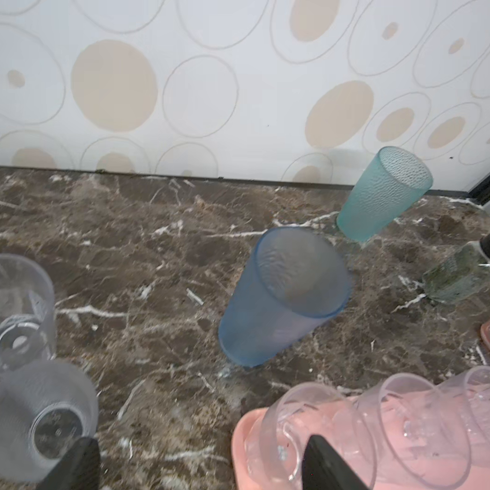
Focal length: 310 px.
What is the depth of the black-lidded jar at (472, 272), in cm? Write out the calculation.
Actual size ≈ 5.7 cm
Edges: (457, 250), (482, 287)
Apparent size = √((482 − 457)² + (287 − 250)²) = 45 px
Distance = focal length × actual size / apparent size = 310 × 5.7 / 45 = 39.3 cm
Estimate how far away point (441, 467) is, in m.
0.266
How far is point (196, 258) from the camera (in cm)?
40.8
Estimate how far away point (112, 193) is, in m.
0.431
